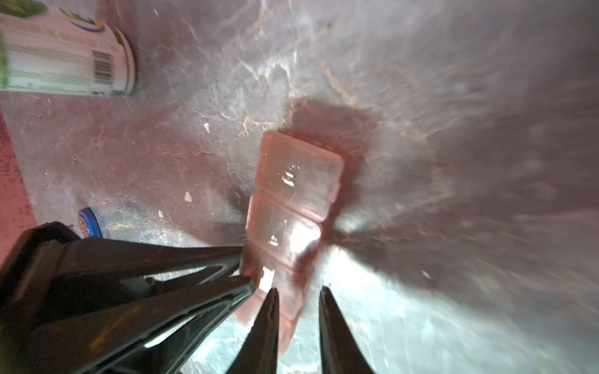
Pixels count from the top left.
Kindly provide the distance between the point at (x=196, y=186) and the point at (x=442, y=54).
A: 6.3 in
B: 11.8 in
A
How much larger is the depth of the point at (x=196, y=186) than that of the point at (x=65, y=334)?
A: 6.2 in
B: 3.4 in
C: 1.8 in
B
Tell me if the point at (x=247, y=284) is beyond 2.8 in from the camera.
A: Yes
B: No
A
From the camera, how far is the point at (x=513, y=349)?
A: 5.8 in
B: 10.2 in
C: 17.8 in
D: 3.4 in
D
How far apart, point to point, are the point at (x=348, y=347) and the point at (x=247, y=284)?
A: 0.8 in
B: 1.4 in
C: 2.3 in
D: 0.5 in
C
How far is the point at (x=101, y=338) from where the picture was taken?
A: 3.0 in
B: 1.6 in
A
